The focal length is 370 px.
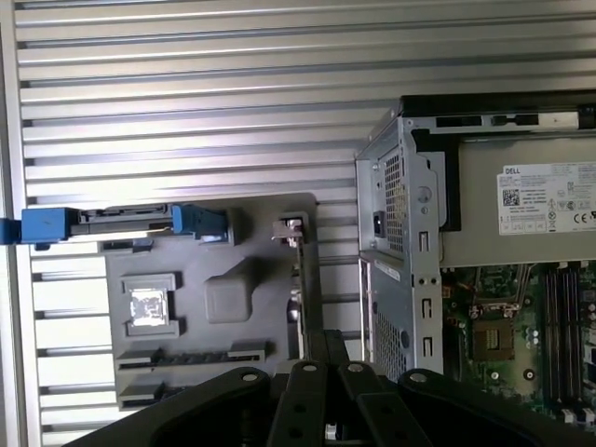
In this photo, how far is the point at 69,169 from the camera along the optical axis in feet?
1.235

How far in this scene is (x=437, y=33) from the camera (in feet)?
1.227

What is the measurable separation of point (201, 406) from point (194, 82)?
1.161ft

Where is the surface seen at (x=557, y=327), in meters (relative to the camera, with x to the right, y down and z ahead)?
(0.259, 0.100, 0.364)

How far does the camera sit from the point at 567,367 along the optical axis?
0.365 metres

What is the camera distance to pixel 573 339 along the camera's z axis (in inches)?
14.32

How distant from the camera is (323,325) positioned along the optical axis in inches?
14.77

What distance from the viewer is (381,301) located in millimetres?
286

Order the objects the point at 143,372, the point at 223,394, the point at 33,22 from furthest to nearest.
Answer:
the point at 33,22 → the point at 143,372 → the point at 223,394

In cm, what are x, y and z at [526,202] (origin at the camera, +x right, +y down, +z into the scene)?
(13.9, -1.5, 22.3)

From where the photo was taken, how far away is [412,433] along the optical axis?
7.7 cm

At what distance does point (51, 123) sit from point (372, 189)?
335 millimetres

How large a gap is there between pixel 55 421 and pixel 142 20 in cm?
42.5

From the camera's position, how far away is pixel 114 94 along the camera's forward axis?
0.376 metres

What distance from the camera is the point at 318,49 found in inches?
14.77

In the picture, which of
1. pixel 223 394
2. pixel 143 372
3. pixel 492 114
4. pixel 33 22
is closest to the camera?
pixel 223 394

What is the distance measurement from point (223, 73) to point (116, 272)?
230mm

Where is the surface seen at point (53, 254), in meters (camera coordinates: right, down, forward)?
(-0.253, 0.028, 0.376)

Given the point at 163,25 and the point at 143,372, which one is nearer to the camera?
the point at 143,372

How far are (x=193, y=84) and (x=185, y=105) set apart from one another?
0.023 meters

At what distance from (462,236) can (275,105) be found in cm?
23.6

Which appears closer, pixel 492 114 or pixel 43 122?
pixel 492 114

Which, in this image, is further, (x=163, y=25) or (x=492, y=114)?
(x=163, y=25)
